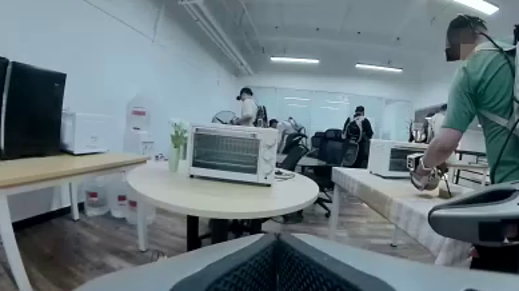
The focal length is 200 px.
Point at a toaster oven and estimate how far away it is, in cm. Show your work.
Location: (234, 155)
Edges: (187, 149), (275, 158)
Span in the image = √((275 − 187)² + (158 − 149)²) = 88 px
Physical span ≈ 46.0 cm
Depth = focal length × physical span / span in the image = 200 × 46.0 / 88 = 104.5 cm
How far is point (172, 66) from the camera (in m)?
3.317
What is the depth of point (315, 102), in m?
6.419
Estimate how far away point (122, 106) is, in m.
2.291
